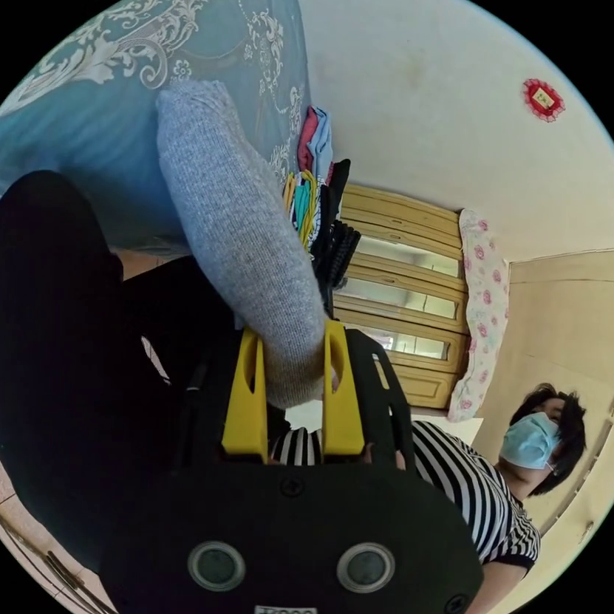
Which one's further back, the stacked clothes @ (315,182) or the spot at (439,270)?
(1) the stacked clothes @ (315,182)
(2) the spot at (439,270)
(2)
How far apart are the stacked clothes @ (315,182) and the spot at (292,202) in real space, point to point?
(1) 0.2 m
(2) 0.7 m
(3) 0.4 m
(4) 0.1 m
(4)
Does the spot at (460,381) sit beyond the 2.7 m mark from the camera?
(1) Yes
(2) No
(2)
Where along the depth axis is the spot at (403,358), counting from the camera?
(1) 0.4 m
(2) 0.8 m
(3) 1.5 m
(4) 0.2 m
(3)
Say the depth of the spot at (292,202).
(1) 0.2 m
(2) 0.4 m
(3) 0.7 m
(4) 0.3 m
(3)
